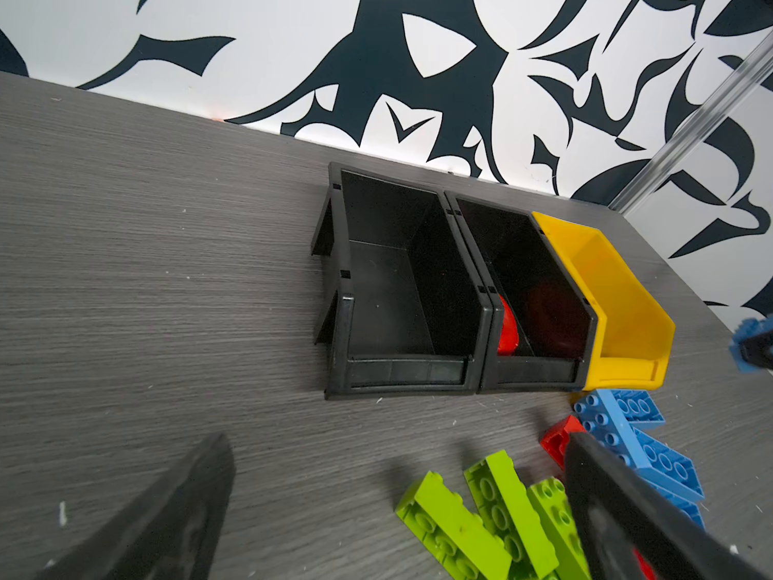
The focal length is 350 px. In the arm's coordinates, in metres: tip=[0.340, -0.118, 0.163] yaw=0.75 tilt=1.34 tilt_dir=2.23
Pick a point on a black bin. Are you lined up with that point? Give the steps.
Black bin: at (404, 323)
Where the gripper would land if it went straight down: (286, 573)
Gap right in the picture ~ 0.072 m
Gap up in the picture ~ 0.174 m
Picture right, in the arm's axes = (cos(yaw), sin(yaw)) = (cos(0.75), sin(0.75)) = (0.732, 0.682)
Picture up, in the arm's axes = (-sin(yaw), cos(yaw)) = (-0.682, 0.732)
Move = gap right * picture right + gap up * picture up = 0.072 * (0.732, 0.682) + 0.174 * (-0.682, 0.732) = (-0.066, 0.176) m
Goal = tip + move = (0.340, -0.118) + (-0.066, 0.176) = (0.274, 0.058) m
Length of the move = sqrt((-0.066)**2 + 0.176**2) = 0.188 m
Lined up (within 0.02 m)? 0.188 >= 0.02, so no
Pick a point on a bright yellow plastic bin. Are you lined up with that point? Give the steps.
Bright yellow plastic bin: at (634, 332)
Where the gripper would land if it went straight down: (286, 573)
Gap right in the picture ~ 0.337 m
Gap up in the picture ~ 0.204 m
Picture right, in the arm's axes = (cos(yaw), sin(yaw)) = (cos(0.75), sin(0.75)) = (0.732, 0.682)
Picture up, in the arm's axes = (-sin(yaw), cos(yaw)) = (-0.682, 0.732)
Move = gap right * picture right + gap up * picture up = 0.337 * (0.732, 0.682) + 0.204 * (-0.682, 0.732) = (0.108, 0.379) m
Goal = tip + move = (0.340, -0.118) + (0.108, 0.379) = (0.448, 0.261) m
Length of the move = sqrt(0.108**2 + 0.379**2) = 0.394 m
Lined up (within 0.02 m)? 0.394 >= 0.02, so no
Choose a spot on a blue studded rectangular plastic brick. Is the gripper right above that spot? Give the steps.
Blue studded rectangular plastic brick: at (657, 462)
Where the gripper would land if it went straight down: (286, 573)
Gap right in the picture ~ 0.297 m
Gap up in the picture ~ 0.077 m
Picture right, in the arm's axes = (cos(yaw), sin(yaw)) = (cos(0.75), sin(0.75)) = (0.732, 0.682)
Picture up, in the arm's axes = (-sin(yaw), cos(yaw)) = (-0.682, 0.732)
Move = gap right * picture right + gap up * picture up = 0.297 * (0.732, 0.682) + 0.077 * (-0.682, 0.732) = (0.165, 0.259) m
Goal = tip + move = (0.340, -0.118) + (0.165, 0.259) = (0.505, 0.141) m
Length of the move = sqrt(0.165**2 + 0.259**2) = 0.307 m
Lined up (within 0.02 m)? 0.307 >= 0.02, so no
